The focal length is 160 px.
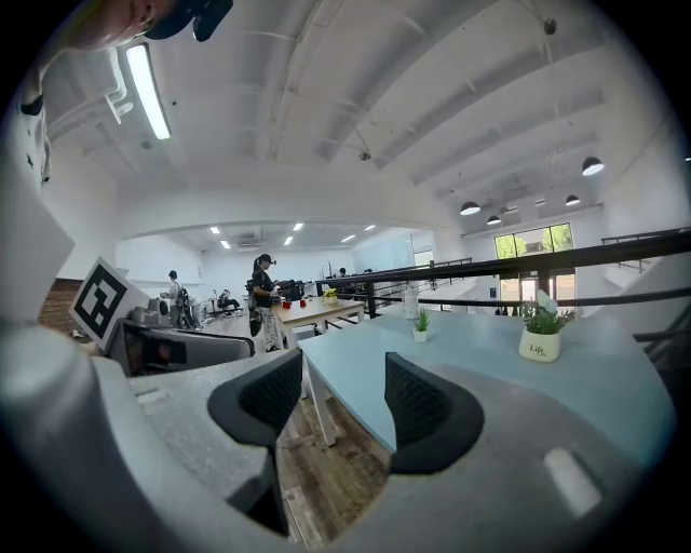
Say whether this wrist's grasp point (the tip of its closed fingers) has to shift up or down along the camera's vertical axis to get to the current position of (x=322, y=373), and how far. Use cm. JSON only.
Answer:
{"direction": "down", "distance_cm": 27.0}

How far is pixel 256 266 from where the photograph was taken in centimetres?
224.8

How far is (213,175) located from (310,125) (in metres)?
1.942

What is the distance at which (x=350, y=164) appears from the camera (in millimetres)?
3494

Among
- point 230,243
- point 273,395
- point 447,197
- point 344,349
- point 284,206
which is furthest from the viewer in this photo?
point 230,243

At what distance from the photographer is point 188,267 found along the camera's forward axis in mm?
4288

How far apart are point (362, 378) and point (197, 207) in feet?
10.883

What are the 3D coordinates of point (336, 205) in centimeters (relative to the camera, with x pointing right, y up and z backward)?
(-9.9, 143.6, -330.3)

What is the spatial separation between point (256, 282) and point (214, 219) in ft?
4.513

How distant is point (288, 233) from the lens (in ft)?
18.682

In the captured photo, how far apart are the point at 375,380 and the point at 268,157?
3.642 m

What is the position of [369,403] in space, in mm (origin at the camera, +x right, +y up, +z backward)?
(67, -304, -322)

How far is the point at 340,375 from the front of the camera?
18.10 inches

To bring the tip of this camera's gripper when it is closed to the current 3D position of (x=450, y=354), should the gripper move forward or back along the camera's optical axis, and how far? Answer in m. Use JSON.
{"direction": "forward", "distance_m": 0.330}

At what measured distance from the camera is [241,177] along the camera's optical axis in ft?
8.064

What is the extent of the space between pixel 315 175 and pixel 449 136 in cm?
309.3

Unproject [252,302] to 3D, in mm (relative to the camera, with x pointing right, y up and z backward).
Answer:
(-1288, -424, -2188)

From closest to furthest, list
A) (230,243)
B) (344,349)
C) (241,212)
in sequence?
(344,349), (241,212), (230,243)

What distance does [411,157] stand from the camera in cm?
336.0

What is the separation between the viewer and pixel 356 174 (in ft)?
11.719

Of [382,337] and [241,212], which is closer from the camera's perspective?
[382,337]

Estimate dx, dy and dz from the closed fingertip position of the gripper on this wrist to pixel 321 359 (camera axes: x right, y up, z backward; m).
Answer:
(-0.069, -0.273, -0.475)

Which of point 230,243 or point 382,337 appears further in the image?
point 230,243

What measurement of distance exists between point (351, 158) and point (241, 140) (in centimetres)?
230.5

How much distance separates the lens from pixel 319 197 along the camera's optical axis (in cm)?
313.4

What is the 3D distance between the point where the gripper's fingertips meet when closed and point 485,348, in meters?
0.594

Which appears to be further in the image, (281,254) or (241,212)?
(281,254)
